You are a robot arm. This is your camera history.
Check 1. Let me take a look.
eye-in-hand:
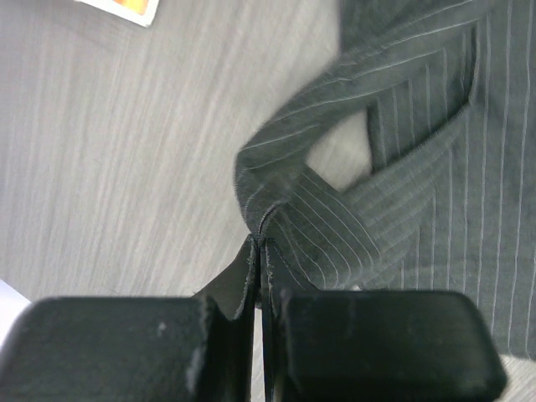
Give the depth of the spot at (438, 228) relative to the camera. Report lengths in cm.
~26.0 cm
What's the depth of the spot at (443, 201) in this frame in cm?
~25.5 cm
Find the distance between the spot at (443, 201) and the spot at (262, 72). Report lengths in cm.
~18.2 cm
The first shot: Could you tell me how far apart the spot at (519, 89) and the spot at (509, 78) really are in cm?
~1.0 cm
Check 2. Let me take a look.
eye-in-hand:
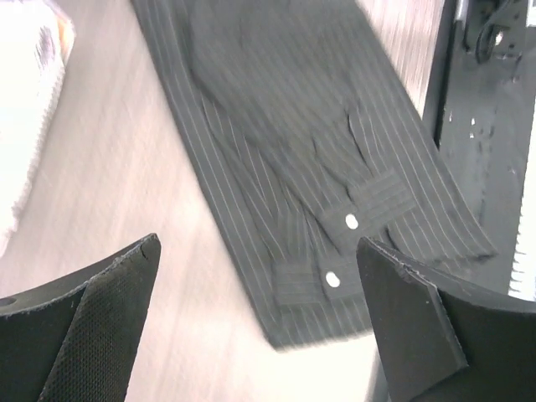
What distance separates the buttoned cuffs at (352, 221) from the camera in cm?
~38.4 cm
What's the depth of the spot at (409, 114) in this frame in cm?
~39.7 cm
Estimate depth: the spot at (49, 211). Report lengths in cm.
~40.0 cm
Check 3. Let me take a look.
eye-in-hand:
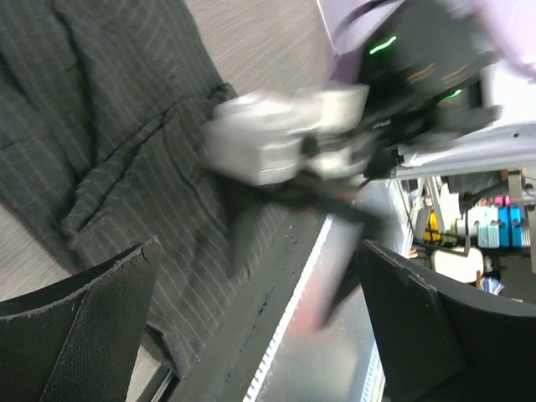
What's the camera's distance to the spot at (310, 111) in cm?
~17.4 cm
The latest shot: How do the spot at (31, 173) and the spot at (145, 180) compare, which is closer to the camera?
the spot at (31, 173)
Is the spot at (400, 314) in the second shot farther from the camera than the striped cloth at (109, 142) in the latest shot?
no
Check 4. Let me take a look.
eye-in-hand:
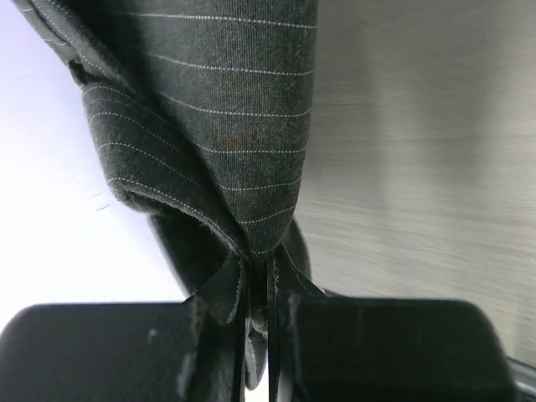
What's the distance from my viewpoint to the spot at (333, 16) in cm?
~24.2 cm
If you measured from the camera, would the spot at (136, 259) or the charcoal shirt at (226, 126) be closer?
the charcoal shirt at (226, 126)
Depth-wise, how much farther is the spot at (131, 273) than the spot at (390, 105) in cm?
~10.1 cm
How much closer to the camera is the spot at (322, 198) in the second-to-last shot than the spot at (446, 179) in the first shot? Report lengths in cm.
4.6 cm
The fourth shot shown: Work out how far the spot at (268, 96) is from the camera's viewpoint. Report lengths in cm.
~10.4 cm
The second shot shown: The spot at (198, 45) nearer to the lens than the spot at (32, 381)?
no
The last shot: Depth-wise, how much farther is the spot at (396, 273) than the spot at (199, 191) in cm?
~24.2 cm
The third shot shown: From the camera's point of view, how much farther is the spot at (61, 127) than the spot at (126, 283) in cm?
~13.4 cm
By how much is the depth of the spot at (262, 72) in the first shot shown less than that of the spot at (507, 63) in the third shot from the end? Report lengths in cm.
12.1 cm
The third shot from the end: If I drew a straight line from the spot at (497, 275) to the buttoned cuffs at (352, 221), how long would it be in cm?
~17.6 cm
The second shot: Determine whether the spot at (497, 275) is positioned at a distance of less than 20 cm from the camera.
no
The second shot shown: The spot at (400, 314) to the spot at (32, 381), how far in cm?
~9.9 cm
